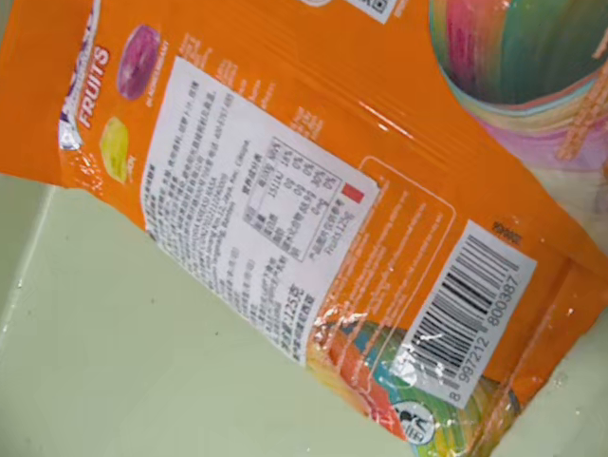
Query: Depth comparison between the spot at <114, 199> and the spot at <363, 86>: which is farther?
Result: spot at <114, 199>
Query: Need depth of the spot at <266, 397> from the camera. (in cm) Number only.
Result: 19.7
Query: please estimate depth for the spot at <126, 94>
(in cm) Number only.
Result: 17.9
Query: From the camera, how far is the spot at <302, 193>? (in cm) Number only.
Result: 14.9
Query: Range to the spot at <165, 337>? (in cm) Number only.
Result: 21.5
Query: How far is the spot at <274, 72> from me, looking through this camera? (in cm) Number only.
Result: 15.2
